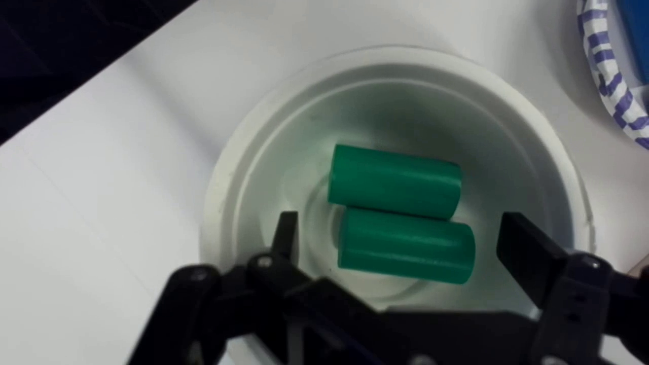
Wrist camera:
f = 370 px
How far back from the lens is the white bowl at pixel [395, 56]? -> Its depth is about 14.5 cm.
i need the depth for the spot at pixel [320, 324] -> I'd say 8.5 cm.
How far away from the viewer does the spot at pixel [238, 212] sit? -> The depth is 15.1 cm.
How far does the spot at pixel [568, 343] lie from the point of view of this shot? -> The depth is 7.4 cm.
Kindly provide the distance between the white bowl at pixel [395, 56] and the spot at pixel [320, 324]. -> About 10.6 cm, straight-line.
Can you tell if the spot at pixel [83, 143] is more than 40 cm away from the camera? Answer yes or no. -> No
